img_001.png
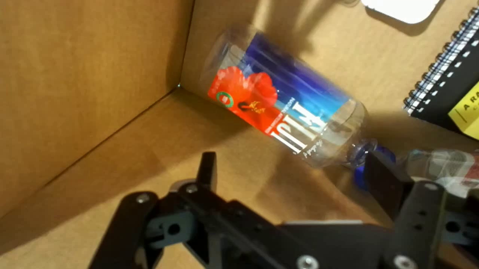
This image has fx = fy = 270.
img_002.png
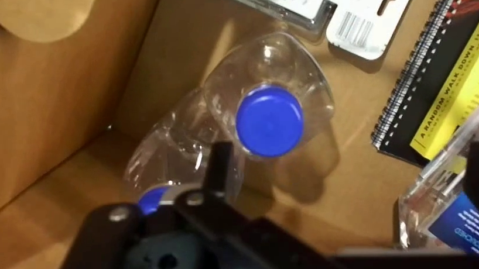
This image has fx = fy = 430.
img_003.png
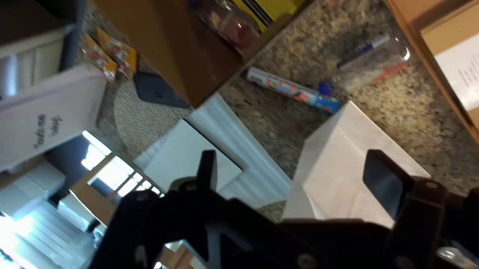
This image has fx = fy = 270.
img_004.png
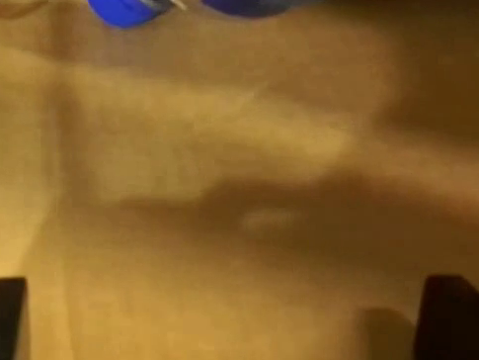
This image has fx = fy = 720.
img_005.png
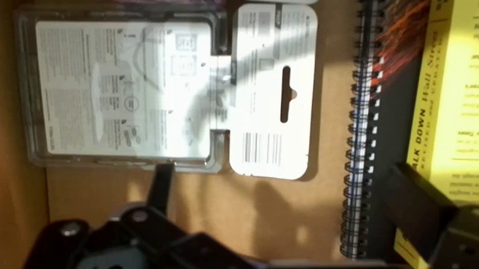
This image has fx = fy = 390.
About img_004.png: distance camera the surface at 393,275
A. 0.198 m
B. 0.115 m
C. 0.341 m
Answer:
A. 0.198 m
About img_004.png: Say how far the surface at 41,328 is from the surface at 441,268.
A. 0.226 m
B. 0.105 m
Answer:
B. 0.105 m
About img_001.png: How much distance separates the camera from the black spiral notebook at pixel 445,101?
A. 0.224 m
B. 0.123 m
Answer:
A. 0.224 m
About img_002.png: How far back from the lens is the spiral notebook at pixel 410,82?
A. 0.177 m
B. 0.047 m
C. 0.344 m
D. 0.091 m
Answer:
C. 0.344 m
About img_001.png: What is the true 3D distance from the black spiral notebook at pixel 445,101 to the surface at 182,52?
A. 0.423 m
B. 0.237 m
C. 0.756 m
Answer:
B. 0.237 m
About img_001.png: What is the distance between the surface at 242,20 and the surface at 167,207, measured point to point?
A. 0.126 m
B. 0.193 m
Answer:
B. 0.193 m
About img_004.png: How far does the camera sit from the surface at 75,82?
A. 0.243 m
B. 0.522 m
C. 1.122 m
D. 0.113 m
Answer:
A. 0.243 m
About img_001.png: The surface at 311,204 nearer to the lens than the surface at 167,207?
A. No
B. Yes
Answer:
A. No
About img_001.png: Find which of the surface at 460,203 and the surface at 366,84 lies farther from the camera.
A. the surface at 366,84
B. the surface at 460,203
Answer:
A. the surface at 366,84
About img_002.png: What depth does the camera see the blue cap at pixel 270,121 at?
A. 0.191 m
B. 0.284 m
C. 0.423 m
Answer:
A. 0.191 m
